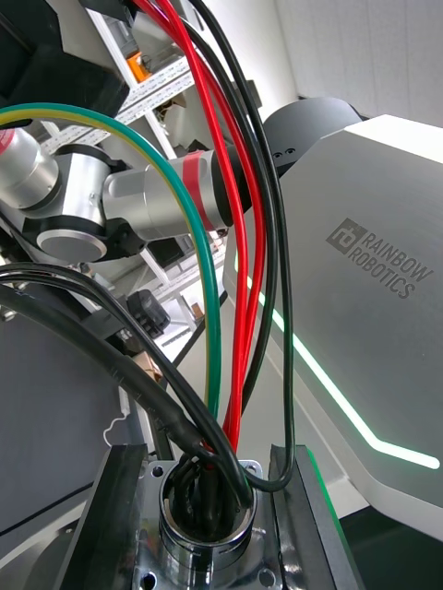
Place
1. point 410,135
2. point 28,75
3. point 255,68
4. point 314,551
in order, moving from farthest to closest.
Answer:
point 255,68 > point 410,135 > point 28,75 > point 314,551

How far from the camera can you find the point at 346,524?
14.2cm

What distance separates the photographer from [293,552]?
7.6cm

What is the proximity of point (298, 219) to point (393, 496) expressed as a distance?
0.501ft

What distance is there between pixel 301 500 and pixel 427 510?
55mm

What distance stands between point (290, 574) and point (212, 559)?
1.7cm

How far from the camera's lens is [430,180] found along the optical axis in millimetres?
168

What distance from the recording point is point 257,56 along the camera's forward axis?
2795 millimetres

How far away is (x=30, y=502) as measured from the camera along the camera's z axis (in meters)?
1.471

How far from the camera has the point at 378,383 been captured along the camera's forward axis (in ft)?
0.463

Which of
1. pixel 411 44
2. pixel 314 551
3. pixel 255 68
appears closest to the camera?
pixel 314 551

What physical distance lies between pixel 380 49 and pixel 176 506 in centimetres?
318.3

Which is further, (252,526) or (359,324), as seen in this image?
(359,324)

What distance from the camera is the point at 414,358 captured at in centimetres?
13.6

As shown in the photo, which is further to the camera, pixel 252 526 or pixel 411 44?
pixel 411 44

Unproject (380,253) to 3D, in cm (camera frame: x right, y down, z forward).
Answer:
(7.5, -1.9, 16.8)

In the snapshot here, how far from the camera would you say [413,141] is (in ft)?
0.646

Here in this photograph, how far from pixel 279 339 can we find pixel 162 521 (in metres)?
0.119

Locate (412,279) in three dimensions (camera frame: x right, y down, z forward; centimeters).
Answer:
(8.1, -0.6, 15.1)

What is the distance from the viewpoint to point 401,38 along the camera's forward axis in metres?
2.340

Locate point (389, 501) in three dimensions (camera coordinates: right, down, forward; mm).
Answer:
(59, 72, 123)

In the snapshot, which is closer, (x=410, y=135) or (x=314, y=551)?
(x=314, y=551)
